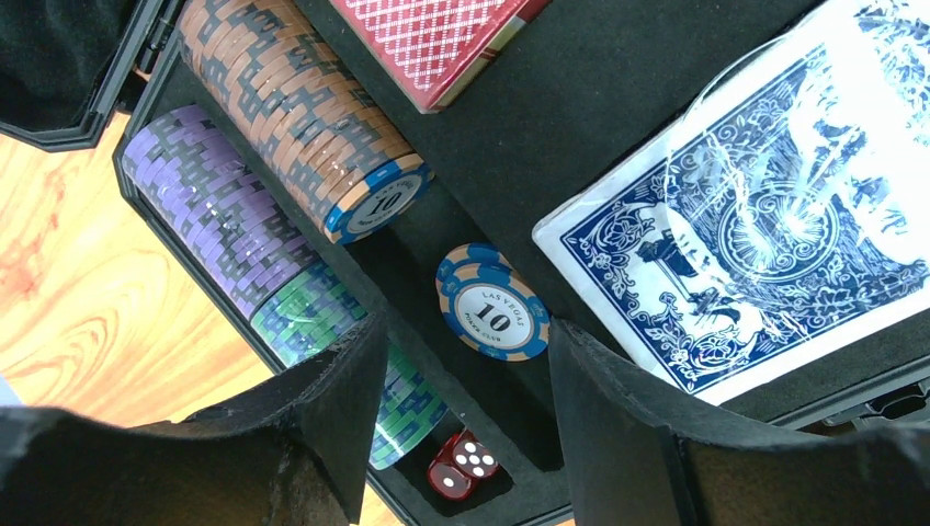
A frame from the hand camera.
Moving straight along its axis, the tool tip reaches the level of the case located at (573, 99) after 1 inch.
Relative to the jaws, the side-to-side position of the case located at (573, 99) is 1 inch to the right.
